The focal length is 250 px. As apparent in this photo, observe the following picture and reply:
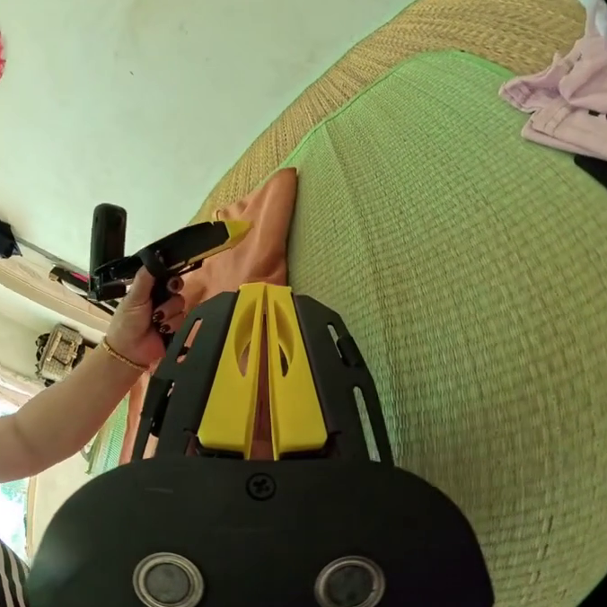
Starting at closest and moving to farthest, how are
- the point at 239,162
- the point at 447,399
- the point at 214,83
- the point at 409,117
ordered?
the point at 447,399
the point at 409,117
the point at 214,83
the point at 239,162

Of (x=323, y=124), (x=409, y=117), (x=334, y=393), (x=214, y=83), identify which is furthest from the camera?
(x=214, y=83)

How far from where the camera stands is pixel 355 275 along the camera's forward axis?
226mm

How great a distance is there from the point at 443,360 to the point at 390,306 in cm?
5.9

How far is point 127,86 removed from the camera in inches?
18.11

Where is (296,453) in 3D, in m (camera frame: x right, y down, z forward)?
(-0.001, 0.041, 0.062)

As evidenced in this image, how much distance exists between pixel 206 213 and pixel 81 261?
1084 mm

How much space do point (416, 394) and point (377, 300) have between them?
0.079 meters

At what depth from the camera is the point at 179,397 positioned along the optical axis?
6.5 cm

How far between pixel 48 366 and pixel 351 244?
10.314ft

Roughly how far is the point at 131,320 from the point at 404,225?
0.906ft

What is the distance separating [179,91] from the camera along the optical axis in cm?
51.9

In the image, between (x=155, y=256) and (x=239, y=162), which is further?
(x=239, y=162)

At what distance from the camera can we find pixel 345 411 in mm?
70

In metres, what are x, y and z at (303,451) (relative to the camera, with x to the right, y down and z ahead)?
(0.001, 0.040, 0.062)

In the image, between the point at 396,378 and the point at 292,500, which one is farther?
the point at 396,378

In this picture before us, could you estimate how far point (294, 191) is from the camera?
0.361 m

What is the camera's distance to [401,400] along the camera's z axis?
15.6cm

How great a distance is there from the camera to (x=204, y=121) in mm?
621

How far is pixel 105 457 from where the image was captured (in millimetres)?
687

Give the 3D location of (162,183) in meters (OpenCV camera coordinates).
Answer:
(-0.525, -0.460, 0.796)

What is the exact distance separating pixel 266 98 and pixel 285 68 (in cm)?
10.7

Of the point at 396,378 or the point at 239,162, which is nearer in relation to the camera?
the point at 396,378
